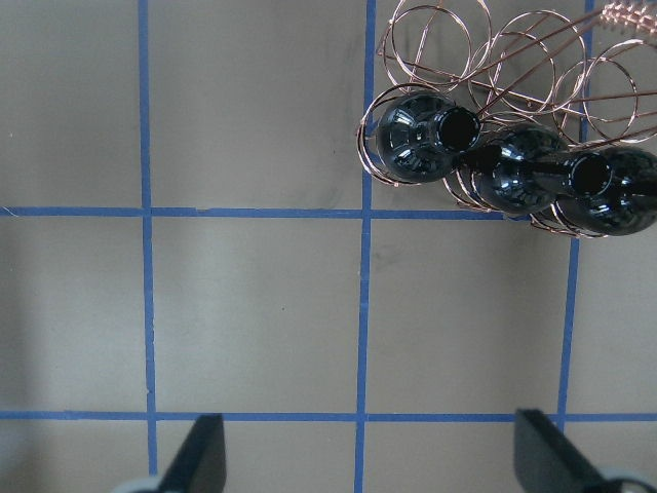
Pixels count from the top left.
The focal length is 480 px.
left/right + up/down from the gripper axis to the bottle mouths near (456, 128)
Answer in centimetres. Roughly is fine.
The gripper should go 6 centimetres right and 11 centimetres up.
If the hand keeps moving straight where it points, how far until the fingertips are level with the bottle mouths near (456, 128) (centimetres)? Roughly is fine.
13 centimetres.
